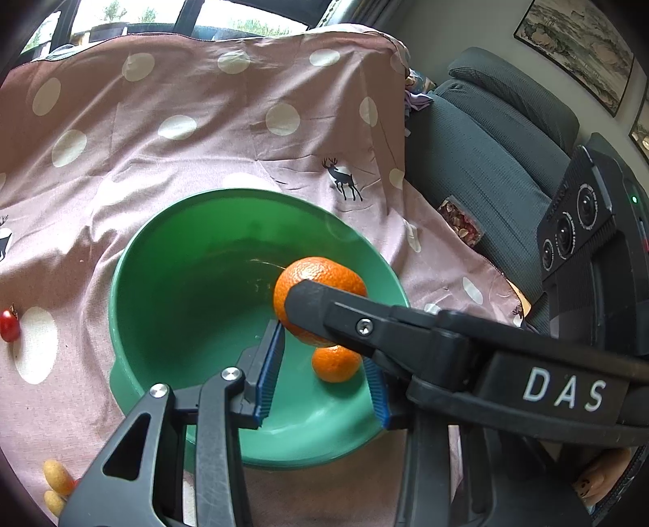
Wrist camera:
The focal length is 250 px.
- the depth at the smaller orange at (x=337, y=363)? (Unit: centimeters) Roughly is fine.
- It's 17 centimeters away.
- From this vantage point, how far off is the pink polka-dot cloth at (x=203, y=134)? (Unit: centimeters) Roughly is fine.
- Close to 34 centimeters.
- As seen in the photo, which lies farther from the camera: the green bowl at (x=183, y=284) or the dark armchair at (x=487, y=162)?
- The dark armchair, by depth.
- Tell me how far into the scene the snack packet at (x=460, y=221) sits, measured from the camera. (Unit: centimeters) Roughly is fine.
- Roughly 50 centimeters from the viewpoint.
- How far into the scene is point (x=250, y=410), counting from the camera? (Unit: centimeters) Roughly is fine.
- Roughly 7 centimeters.
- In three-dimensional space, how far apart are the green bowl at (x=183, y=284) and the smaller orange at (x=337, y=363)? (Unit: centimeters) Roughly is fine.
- 14 centimeters or so.
